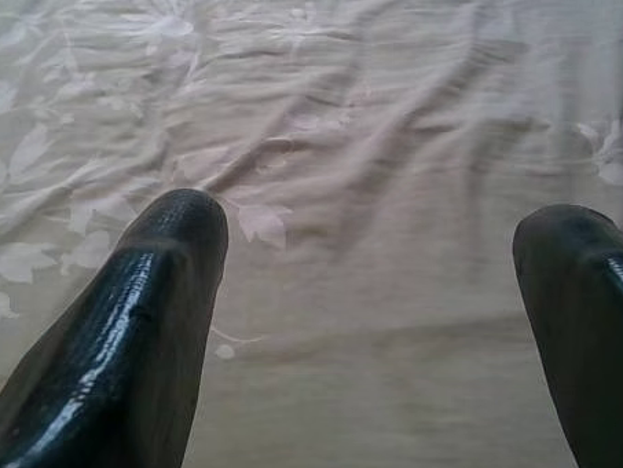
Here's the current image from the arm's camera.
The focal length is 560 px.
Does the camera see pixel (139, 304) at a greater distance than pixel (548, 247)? Nope
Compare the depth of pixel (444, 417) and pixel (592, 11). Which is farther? Pixel (592, 11)
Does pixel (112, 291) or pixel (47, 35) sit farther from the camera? Pixel (47, 35)
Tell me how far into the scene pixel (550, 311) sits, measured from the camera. 9.0 cm
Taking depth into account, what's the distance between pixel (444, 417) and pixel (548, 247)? 22.2 cm
